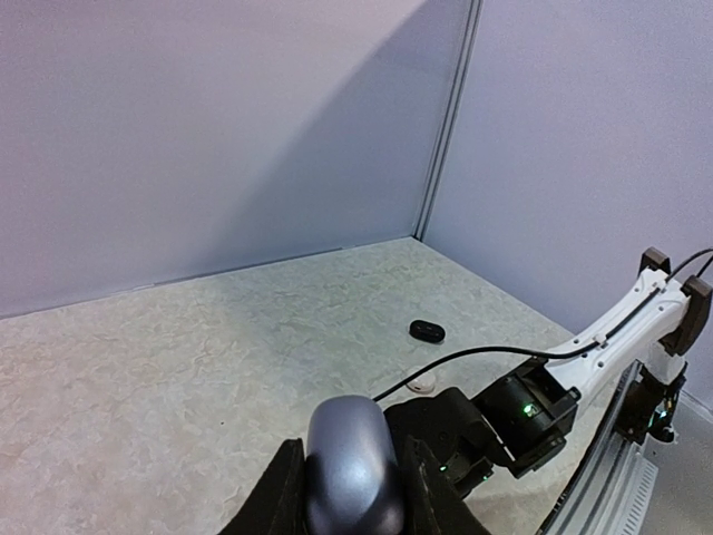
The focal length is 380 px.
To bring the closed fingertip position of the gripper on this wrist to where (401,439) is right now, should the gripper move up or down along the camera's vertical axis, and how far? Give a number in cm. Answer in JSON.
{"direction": "down", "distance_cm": 7.1}

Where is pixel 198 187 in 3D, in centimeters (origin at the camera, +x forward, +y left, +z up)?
(65.0, 28.3, 13.6)

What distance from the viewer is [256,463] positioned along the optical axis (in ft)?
1.286

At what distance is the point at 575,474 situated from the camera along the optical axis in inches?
16.94

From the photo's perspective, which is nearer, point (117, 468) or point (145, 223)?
point (117, 468)

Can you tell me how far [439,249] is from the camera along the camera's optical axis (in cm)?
113.6

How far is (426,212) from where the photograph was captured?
1141mm

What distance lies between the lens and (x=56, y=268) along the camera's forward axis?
0.517 m

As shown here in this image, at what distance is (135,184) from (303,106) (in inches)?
14.13

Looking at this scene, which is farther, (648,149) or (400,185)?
(400,185)

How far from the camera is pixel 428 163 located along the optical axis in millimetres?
1060

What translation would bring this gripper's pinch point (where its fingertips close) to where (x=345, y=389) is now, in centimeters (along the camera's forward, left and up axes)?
(44.0, 1.1, -13.3)

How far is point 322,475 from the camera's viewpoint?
0.086 meters

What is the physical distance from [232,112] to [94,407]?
1.736 feet

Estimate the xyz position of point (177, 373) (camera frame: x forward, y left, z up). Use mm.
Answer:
(484, 249, -159)

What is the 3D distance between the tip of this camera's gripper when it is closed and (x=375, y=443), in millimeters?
7

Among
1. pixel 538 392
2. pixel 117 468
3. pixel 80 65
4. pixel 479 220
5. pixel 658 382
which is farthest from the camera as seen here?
pixel 479 220

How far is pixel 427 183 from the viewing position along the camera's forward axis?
3.595ft

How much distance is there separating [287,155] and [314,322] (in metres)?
0.342

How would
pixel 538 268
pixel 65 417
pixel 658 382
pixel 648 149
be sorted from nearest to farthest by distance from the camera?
pixel 65 417
pixel 658 382
pixel 648 149
pixel 538 268

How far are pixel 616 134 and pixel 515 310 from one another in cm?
48.2

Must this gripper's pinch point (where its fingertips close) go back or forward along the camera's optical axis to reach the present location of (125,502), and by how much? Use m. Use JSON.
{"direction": "forward", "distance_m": 0.205}

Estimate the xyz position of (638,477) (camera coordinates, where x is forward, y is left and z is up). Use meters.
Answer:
(0.416, -0.453, -0.342)

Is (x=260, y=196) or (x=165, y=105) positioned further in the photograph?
(x=260, y=196)

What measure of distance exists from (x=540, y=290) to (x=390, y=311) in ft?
1.450

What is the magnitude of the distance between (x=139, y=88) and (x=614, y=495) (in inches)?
37.56

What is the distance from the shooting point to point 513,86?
85.9 centimetres
